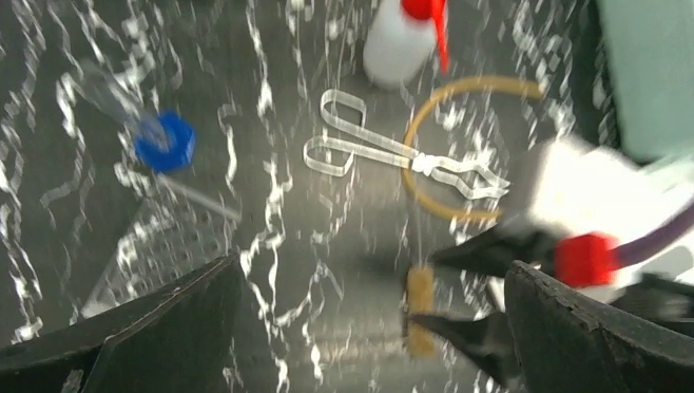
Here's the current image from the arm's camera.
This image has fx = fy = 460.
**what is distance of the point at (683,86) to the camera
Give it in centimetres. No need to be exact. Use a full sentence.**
The camera's distance to the point at (683,86) comes out to 40 centimeters.

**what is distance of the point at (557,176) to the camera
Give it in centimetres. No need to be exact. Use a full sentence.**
The camera's distance to the point at (557,176) comes out to 17 centimeters.

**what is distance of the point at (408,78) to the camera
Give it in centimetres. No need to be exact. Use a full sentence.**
The camera's distance to the point at (408,78) comes out to 46 centimeters.

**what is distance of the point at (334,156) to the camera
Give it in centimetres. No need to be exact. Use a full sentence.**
The camera's distance to the point at (334,156) comes out to 46 centimeters.

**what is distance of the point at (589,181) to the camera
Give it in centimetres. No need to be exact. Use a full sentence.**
The camera's distance to the point at (589,181) comes out to 17 centimeters.

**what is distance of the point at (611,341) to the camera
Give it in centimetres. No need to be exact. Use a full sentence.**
The camera's distance to the point at (611,341) comes out to 8 centimeters.

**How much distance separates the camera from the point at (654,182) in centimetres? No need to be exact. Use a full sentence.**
The distance from the camera to the point at (654,182) is 48 centimeters.

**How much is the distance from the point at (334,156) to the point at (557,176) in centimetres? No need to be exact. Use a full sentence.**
Measured point to point, the point at (334,156) and the point at (557,176) are 31 centimeters apart.

